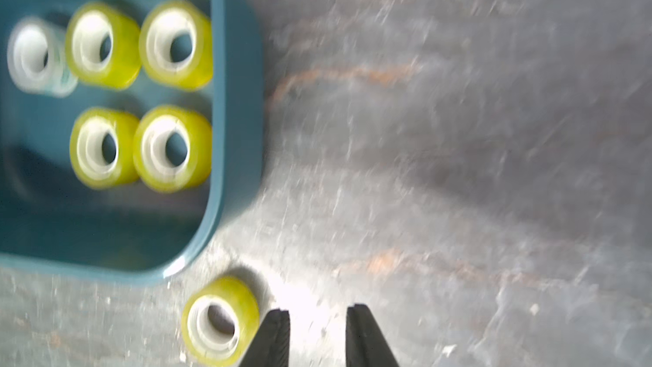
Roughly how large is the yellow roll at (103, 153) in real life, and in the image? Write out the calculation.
Physical span ≈ 5.0 cm
Opposite edges: (103, 188), (104, 109)
Span in pixels = √((104 − 103)² + (188 − 109)²) = 79 px
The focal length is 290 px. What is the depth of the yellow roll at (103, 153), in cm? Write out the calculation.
Depth = focal length × physical span ÷ span in pixels = 290 × 5.0 ÷ 79 = 18.4 cm
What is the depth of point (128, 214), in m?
0.209
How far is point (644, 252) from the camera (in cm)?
13.8
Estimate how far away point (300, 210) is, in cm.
18.1
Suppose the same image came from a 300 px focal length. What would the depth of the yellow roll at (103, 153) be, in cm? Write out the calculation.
Depth = focal length × physical span ÷ span in pixels = 300 × 5.0 ÷ 79 = 19.0 cm
